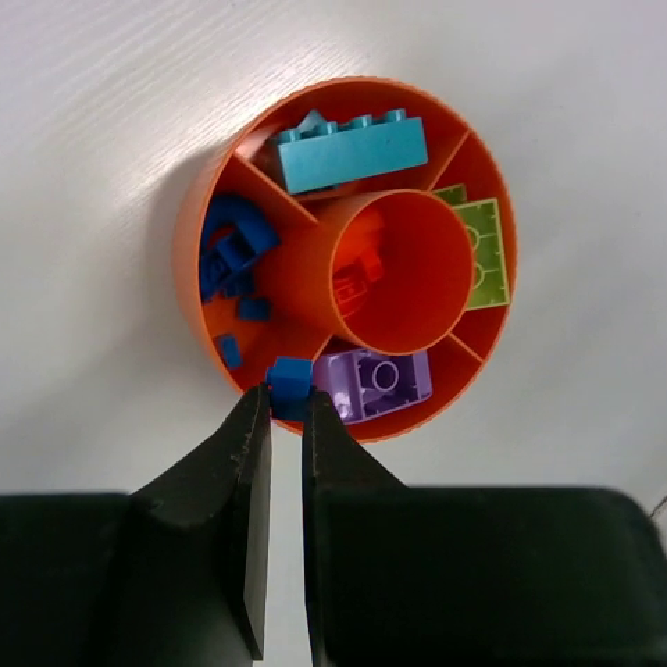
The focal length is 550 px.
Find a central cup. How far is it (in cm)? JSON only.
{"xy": [380, 274], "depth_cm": 25.7}
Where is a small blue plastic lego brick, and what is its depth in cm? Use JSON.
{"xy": [249, 309], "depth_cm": 26.7}
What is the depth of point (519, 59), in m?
0.340
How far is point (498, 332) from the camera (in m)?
0.253
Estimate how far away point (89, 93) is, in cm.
25.6
